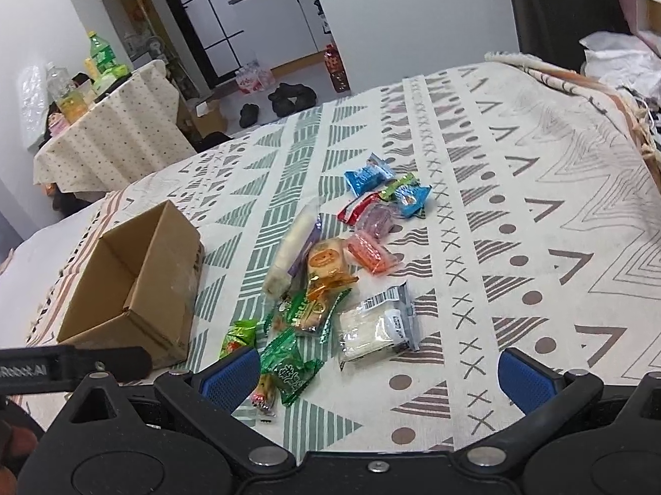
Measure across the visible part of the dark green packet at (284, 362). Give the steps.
Actual size ≈ 4.9 cm
Opposite edges: (267, 344), (306, 386)
Apparent size = √((306 - 267)² + (386 - 344)²) = 57 px
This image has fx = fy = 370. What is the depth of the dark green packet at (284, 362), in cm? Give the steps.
Depth = focal length × actual size / apparent size = 370 × 4.9 / 57 = 31.8 cm
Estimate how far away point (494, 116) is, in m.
0.503
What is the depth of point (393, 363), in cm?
30.1
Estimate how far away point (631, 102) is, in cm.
39.7
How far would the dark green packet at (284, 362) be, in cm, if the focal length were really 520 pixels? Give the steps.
Depth = focal length × actual size / apparent size = 520 × 4.9 / 57 = 44.7 cm
